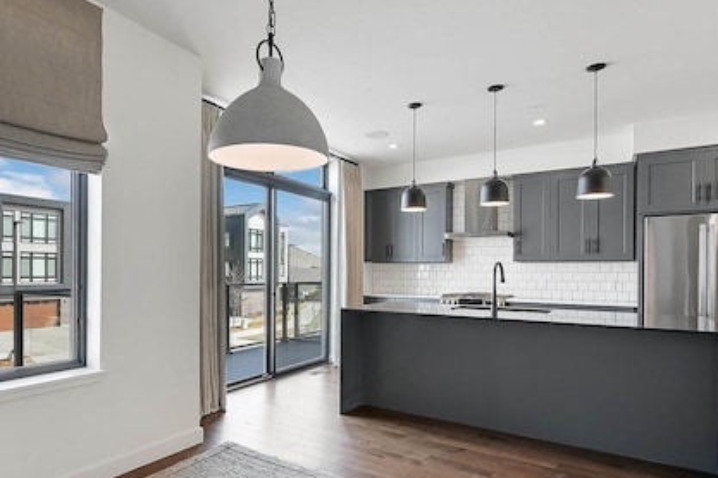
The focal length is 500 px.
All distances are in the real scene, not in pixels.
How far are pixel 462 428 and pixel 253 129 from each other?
316cm

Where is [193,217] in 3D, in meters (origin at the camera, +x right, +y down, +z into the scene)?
(-1.17, -0.15, 3.45)

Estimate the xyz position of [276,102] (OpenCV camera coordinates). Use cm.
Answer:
(-31, -50, 189)

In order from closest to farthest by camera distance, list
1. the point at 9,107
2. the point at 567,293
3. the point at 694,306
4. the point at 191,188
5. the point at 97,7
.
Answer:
the point at 9,107
the point at 97,7
the point at 191,188
the point at 694,306
the point at 567,293

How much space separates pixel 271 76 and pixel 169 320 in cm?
195

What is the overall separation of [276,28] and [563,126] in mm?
3560

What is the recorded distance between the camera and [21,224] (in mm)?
2638

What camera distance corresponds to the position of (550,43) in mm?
3669

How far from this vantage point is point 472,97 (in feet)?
15.4

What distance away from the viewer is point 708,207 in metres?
5.26

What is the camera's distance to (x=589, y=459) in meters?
3.45

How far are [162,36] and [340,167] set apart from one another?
3.57 m

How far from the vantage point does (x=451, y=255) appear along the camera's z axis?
6.96 m

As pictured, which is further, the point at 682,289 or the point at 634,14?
the point at 682,289

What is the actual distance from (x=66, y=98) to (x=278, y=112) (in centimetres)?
156

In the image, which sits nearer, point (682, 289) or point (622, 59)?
point (622, 59)

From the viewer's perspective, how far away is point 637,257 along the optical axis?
222 inches

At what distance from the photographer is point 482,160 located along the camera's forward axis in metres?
6.76

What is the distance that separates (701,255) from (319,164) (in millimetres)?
4592

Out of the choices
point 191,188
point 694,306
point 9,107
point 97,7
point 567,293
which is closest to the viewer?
point 9,107

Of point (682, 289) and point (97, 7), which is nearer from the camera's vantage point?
point (97, 7)

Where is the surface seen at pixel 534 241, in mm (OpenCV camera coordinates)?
(2050, 59, 6312)

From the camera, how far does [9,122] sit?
2391 mm
